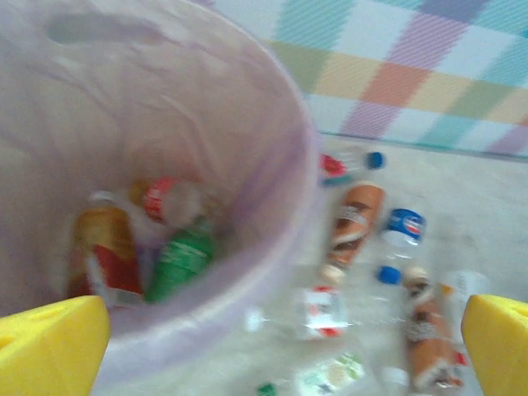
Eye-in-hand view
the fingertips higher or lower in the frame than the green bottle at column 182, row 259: Lower.
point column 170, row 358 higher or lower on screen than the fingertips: Lower.
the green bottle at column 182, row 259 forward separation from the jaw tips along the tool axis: 26.4 cm.
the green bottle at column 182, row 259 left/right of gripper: Left.
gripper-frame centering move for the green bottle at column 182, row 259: Left: 11.7 cm and down: 19.2 cm.
